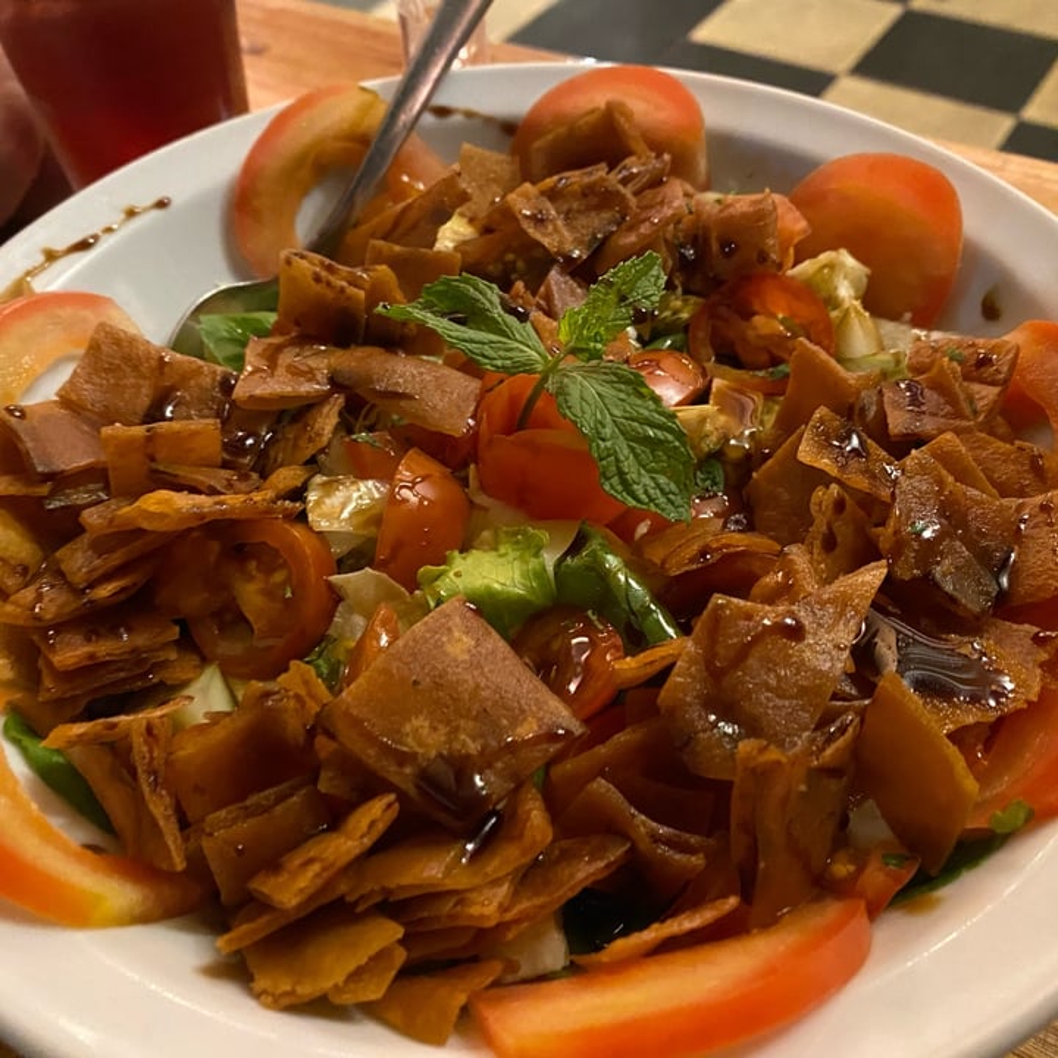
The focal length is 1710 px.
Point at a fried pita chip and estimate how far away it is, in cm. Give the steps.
Location: (316, 955)
Opposite edges: (250, 985), (394, 922)
Size in the image = √((394 - 250)² + (985 - 922)²) = 157 px
True size ≈ 3.0 cm
Distance = focal length × true size / size in the image = 1710 × 3.0 / 157 = 32.7 cm
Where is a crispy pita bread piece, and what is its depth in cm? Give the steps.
Location: (451, 716)
Opposite edges: (340, 695), (569, 742)
Size in the image = √((569 - 340)² + (742 - 695)²) = 234 px
True size ≈ 4.6 cm
Distance = focal length × true size / size in the image = 1710 × 4.6 / 234 = 33.6 cm
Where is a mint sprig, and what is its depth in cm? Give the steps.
Location: (578, 373)
Opposite edges: (445, 276), (692, 470)
Size in the image = √((692 - 445)² + (470 - 276)²) = 314 px
True size ≈ 7.2 cm
Distance = focal length × true size / size in the image = 1710 × 7.2 / 314 = 39.2 cm
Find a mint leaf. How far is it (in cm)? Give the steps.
Location: (475, 324)
Opposite edges: (379, 306), (550, 360)
Size in the image = √((550 - 379)² + (360 - 306)²) = 179 px
True size ≈ 4.2 cm
Distance = focal length × true size / size in the image = 1710 × 4.2 / 179 = 40.1 cm
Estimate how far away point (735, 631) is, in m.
0.347
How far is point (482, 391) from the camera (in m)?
0.417
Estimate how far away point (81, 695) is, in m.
0.384
